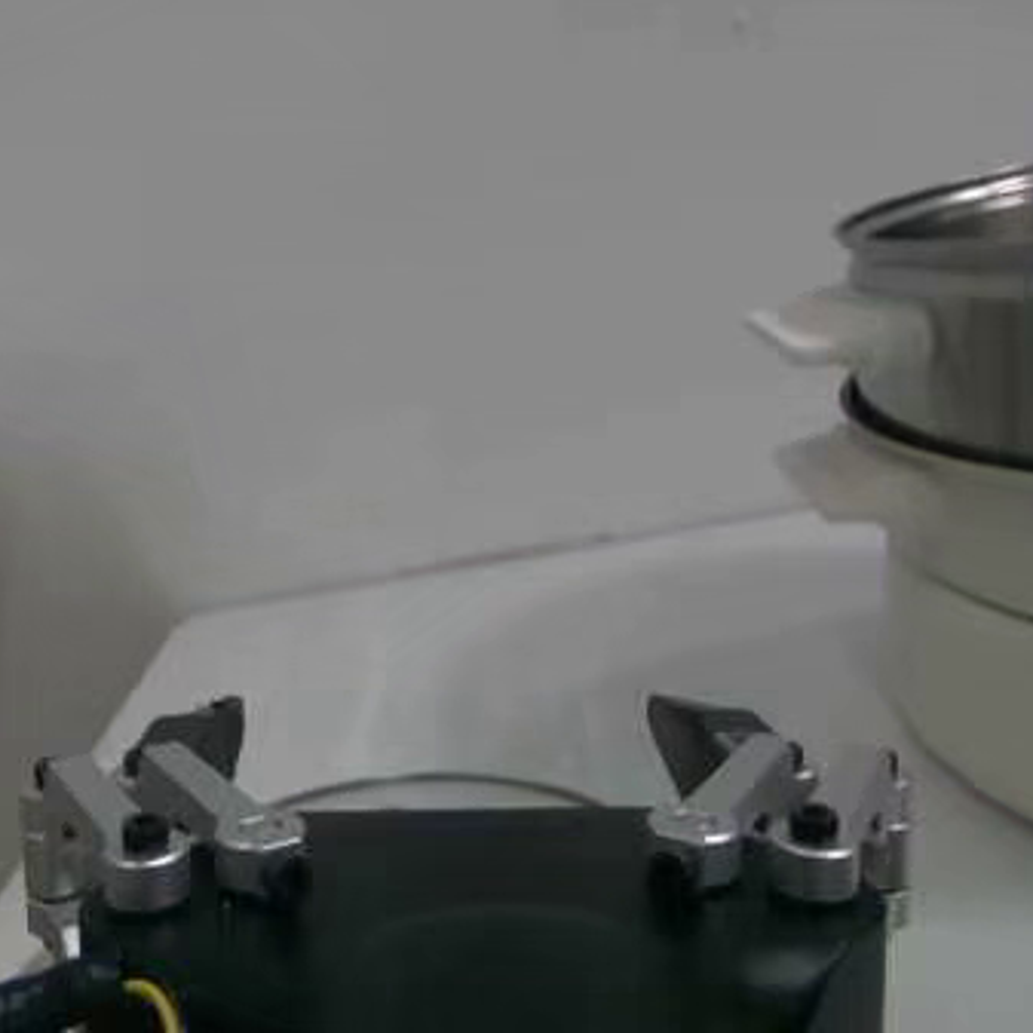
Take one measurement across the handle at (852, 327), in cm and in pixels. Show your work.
Physical size ≈ 6.5 cm
Opposite edges: (755, 327), (930, 327)
Size in the image = 930 - 755 = 175 px
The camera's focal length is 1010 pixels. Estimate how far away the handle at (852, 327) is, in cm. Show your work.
Depth = focal length · physical size / size in the image = 1010 · 6.5 / 175 = 37.5 cm
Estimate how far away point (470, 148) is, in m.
0.657
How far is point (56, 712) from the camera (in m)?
0.806
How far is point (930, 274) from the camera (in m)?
0.328
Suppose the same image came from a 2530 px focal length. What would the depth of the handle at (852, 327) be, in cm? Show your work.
Depth = focal length · physical size / size in the image = 2530 · 6.5 / 175 = 94.0 cm
